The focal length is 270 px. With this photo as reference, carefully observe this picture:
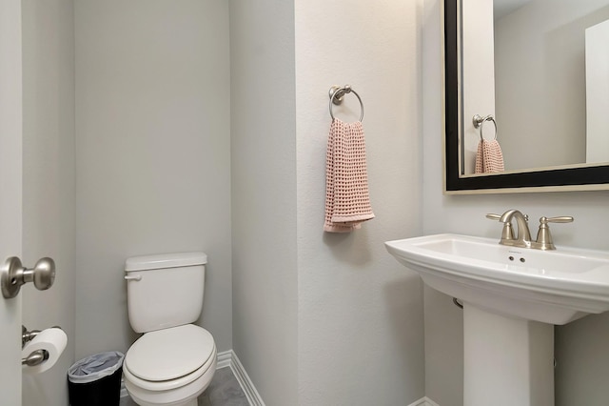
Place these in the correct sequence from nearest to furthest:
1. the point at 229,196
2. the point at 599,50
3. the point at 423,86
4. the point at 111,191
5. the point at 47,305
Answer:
the point at 599,50
the point at 47,305
the point at 423,86
the point at 111,191
the point at 229,196

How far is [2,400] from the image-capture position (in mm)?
412

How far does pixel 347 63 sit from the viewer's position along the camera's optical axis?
108 cm

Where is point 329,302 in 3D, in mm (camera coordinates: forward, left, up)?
(1049, -97, -381)

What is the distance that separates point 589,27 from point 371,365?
1.40 m

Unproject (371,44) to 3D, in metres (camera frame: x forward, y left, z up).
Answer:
(1.14, -0.28, 0.66)

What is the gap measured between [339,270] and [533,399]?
26.1 inches

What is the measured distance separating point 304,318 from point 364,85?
0.95 m

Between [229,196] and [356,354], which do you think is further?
[229,196]

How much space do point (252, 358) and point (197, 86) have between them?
5.41ft

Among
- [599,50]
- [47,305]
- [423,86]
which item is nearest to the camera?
[599,50]

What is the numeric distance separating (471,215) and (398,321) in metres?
0.56

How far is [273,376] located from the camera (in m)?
1.19

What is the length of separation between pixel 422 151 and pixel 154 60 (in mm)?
1622

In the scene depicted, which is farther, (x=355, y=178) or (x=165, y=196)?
(x=165, y=196)

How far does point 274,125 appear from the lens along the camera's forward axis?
44.8 inches

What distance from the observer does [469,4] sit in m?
1.12

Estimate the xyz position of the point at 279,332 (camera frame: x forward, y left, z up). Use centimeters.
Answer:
(112, 10, -53)

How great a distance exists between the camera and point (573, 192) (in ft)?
2.81

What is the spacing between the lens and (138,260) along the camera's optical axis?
149cm

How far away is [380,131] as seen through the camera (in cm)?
118

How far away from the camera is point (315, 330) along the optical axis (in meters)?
1.01

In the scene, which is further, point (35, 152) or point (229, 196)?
point (229, 196)
